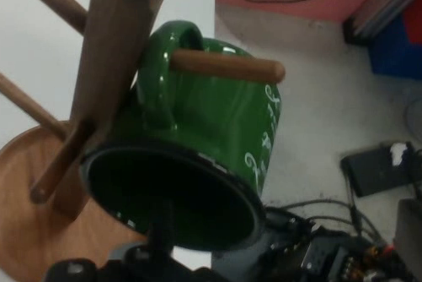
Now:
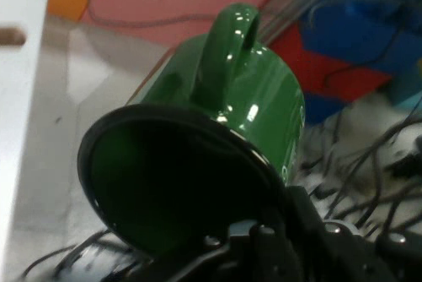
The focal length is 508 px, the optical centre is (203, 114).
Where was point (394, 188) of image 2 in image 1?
out of view
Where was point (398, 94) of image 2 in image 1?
out of view
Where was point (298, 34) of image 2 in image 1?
out of view
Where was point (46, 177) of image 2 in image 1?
hidden
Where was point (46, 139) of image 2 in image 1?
hidden
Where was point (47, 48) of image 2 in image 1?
hidden
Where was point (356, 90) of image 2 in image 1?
out of view
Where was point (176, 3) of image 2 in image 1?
out of view
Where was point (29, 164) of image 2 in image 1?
hidden
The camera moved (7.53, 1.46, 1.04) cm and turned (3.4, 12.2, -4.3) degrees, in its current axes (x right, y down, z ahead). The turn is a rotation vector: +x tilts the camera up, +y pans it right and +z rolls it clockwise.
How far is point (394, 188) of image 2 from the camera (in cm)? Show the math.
Same point in image 1: out of view, so can't triangulate
Depth by eye ≈ 162.1 cm
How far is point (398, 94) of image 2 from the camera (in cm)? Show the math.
Same point in image 1: out of view, so can't triangulate
Depth by eye ≈ 191.7 cm
